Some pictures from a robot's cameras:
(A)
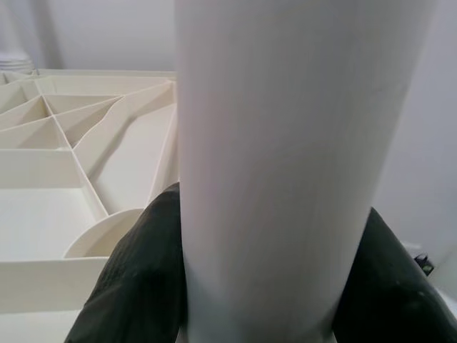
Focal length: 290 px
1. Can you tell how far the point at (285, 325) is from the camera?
57 mm.
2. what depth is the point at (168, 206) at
67 mm.
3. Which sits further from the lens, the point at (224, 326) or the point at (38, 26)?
The point at (38, 26).
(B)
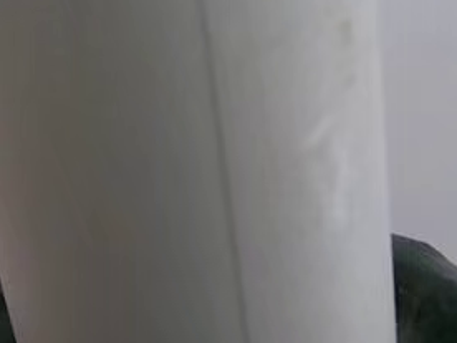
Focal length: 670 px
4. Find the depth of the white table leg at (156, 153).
54 mm.
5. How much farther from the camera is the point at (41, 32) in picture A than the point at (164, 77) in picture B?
455 mm.
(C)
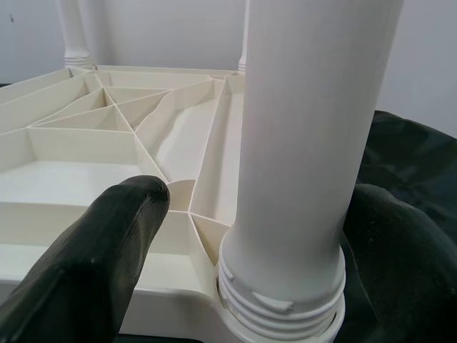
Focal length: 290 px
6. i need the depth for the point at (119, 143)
254 mm.
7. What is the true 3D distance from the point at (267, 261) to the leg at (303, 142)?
38 mm.
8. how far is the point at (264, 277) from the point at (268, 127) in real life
46 mm.
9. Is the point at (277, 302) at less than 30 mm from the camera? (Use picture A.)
No.
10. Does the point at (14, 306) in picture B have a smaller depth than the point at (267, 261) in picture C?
Yes.
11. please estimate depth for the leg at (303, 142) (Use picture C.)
66 mm.
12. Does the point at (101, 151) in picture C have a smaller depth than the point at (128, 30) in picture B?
No.
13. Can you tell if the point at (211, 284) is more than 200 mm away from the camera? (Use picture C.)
No.
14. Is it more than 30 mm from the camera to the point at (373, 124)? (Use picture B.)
Yes.
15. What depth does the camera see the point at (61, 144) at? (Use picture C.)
256 mm.
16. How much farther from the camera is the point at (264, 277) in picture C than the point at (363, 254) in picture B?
23 mm.
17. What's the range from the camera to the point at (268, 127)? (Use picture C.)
67 mm.
